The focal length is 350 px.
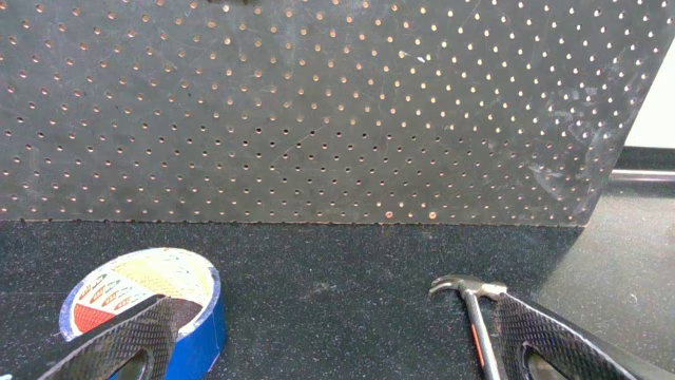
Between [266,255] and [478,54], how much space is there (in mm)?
270

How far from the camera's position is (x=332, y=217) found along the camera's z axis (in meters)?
0.376

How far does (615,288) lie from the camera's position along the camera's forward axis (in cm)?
33.2

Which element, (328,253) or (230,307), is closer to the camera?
(230,307)

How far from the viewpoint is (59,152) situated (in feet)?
1.043

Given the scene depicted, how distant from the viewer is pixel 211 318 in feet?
0.697

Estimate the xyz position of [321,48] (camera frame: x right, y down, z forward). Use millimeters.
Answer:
(-13, -127, 300)

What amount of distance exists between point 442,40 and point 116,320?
0.316 meters

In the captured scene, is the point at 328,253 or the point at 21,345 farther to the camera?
the point at 328,253

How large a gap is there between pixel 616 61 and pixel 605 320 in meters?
0.238

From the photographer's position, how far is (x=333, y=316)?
0.902 ft

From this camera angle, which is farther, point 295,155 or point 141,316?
point 295,155

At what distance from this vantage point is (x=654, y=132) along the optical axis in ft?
1.756

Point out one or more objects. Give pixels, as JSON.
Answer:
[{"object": "tape roll", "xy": [142, 296]}]

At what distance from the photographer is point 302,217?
0.372 metres

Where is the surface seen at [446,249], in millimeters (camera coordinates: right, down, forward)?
(115, 58, 359)

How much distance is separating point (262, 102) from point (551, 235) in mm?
353

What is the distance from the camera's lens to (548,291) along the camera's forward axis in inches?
12.57
